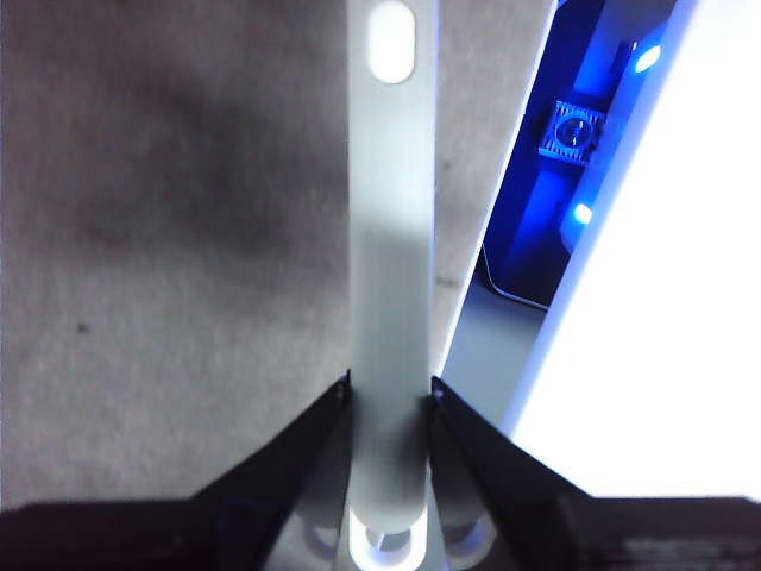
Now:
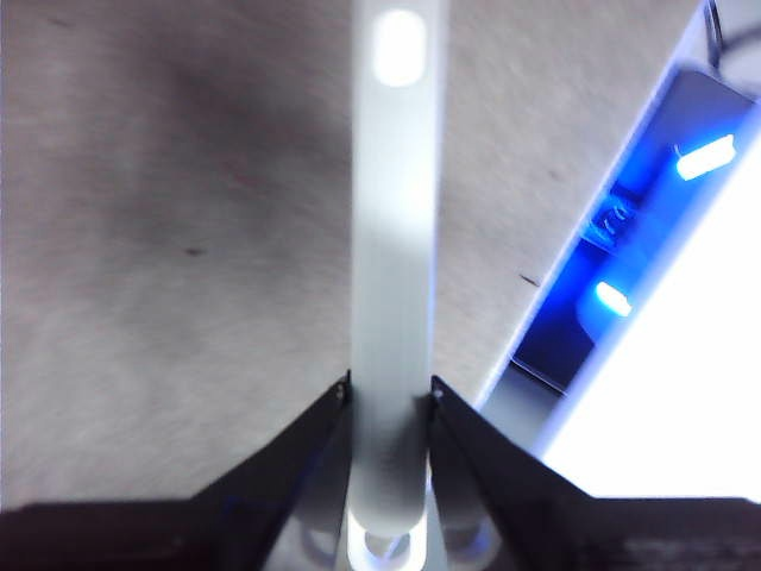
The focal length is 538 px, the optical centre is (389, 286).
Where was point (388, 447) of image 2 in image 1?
moved
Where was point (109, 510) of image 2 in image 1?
on the gripper
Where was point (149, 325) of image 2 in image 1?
[62, 412]
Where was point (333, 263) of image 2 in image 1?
[232, 308]
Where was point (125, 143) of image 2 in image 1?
out of view
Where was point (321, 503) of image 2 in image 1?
on the gripper
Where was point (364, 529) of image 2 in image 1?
moved
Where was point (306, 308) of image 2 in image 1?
[217, 361]
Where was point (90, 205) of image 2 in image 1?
out of view
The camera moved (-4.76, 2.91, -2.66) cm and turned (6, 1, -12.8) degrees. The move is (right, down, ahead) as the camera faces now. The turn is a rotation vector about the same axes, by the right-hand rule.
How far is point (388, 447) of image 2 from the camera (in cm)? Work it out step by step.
Same point in image 1: it moved, so can't triangulate
Estimated depth ≈ 11.5 cm
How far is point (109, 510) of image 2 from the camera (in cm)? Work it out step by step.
Same point in image 1: it moves with the camera, so can't triangulate
Estimated depth ≈ 5.7 cm
